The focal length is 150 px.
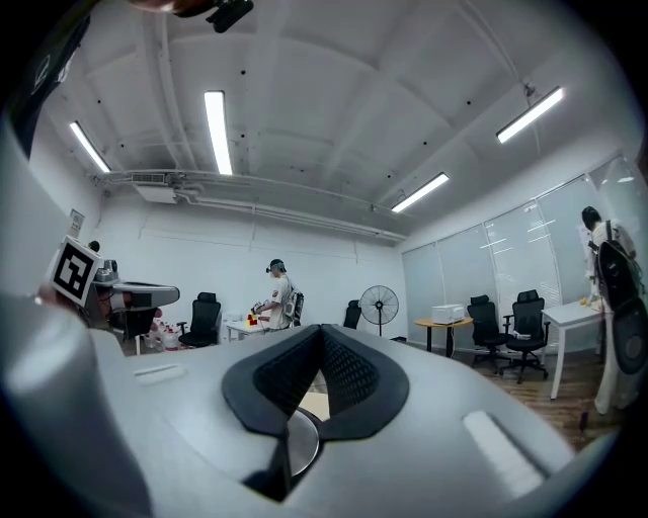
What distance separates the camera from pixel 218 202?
259.5cm

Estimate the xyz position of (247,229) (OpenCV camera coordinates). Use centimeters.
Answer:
(-165.4, -54.0, 315.8)

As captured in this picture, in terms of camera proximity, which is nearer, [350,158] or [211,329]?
[211,329]

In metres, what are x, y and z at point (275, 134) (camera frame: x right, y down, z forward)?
(-0.842, -2.165, 2.289)

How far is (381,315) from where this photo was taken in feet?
9.88

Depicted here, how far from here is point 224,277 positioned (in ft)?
8.95

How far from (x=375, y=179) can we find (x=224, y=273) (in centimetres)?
398.8

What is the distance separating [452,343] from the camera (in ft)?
6.04

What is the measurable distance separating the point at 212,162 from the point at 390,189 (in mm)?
4099

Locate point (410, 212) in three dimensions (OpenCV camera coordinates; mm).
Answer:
(2538, -1174, 3983)

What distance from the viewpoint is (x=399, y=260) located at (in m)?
4.32

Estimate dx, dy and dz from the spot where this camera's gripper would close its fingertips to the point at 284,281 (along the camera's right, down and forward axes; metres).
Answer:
(-0.525, 0.337, 1.950)

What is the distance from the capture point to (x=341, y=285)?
11.633 feet

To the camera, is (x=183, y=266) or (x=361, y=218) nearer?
(x=183, y=266)

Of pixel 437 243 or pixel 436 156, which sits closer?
pixel 436 156

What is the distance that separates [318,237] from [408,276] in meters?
2.71

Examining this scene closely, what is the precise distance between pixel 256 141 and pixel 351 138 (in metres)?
1.74

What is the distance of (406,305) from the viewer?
3843mm

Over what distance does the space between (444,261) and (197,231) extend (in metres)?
5.53

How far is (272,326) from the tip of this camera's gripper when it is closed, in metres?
2.11

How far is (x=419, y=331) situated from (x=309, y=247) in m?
3.51

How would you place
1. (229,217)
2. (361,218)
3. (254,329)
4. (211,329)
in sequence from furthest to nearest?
(361,218) > (229,217) > (211,329) > (254,329)

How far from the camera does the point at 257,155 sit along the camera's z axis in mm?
2670

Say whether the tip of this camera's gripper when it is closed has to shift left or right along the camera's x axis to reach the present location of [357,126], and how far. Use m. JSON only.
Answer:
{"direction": "right", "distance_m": 0.584}

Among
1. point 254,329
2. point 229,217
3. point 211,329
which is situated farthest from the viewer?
point 229,217

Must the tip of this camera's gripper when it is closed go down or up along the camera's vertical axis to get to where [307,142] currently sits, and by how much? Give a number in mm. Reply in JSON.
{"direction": "up", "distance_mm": 2156}

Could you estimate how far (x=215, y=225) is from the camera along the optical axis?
2929mm
